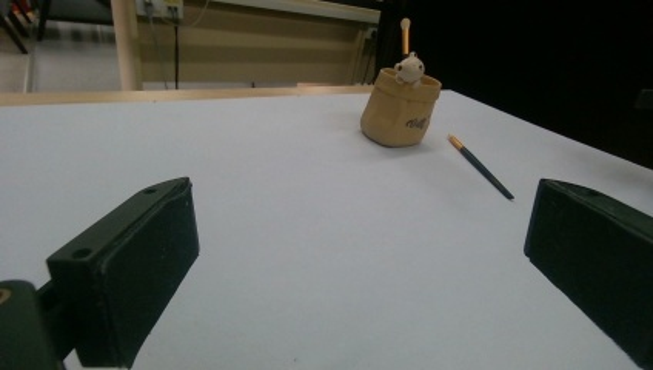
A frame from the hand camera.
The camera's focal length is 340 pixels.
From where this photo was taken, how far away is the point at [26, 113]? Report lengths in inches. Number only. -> 12.1
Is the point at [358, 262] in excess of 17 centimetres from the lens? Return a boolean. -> True
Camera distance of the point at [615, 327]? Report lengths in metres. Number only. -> 0.066
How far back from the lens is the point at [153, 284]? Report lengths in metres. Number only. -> 0.070
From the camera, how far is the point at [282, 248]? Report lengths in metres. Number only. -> 0.224
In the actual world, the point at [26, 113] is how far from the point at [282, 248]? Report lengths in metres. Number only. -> 0.283
